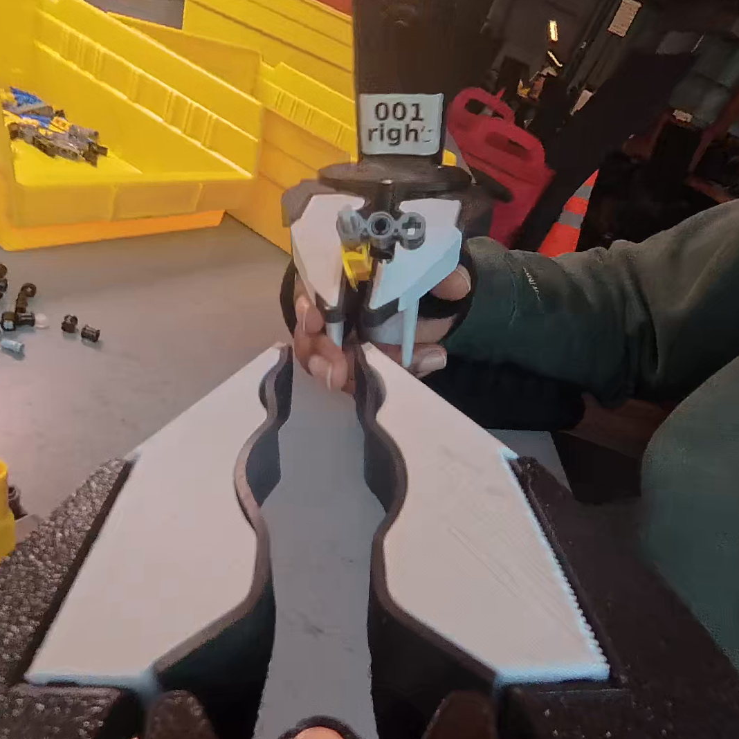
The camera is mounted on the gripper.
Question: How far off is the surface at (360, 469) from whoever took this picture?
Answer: Roughly 12in

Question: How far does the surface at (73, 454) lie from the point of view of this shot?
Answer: Roughly 9in

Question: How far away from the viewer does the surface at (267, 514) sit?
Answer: Roughly 10in

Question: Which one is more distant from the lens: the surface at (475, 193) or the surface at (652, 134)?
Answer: The surface at (652, 134)

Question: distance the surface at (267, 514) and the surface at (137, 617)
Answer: Roughly 7in

